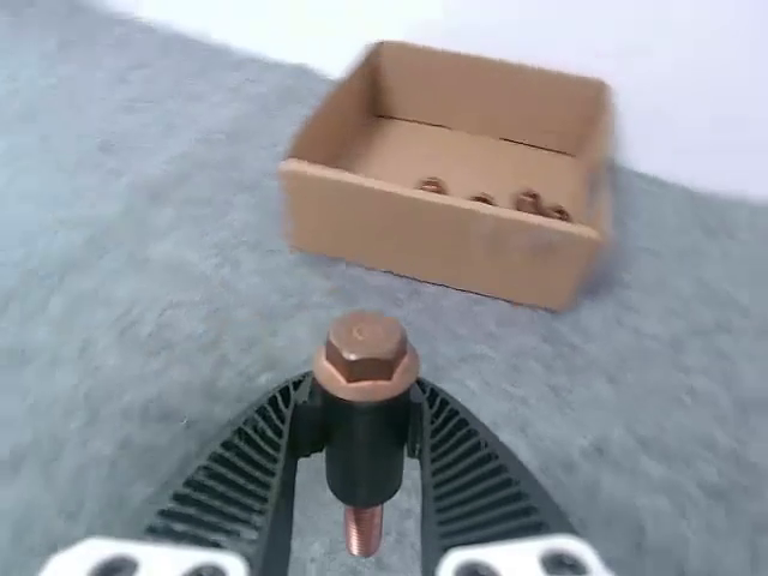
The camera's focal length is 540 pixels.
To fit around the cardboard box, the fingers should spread 198 millimetres.
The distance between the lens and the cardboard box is 464 millimetres.
